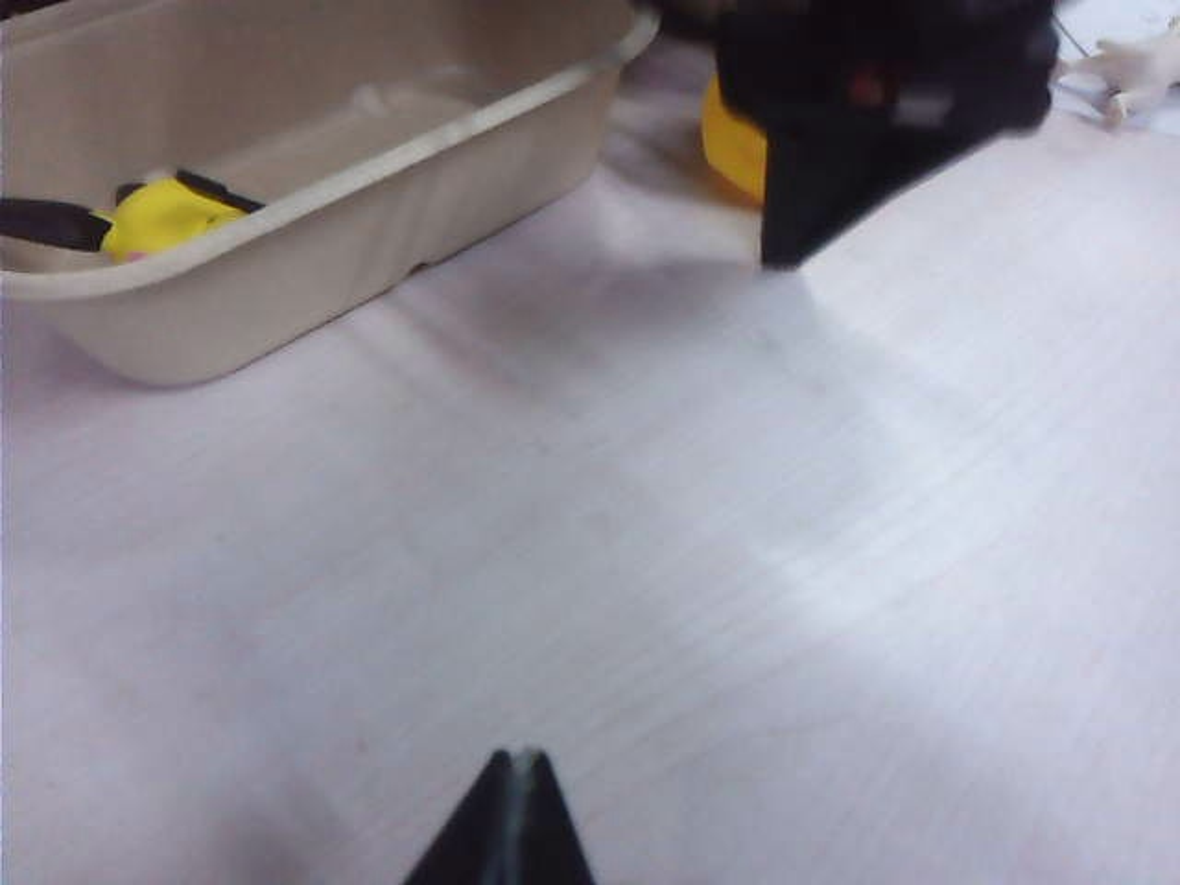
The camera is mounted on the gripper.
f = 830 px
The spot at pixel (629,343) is 0.0 centimetres above the table.
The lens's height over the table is 15.3 centimetres.
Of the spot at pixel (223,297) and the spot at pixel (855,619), the spot at pixel (223,297) is higher.
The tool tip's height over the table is 5.4 centimetres.
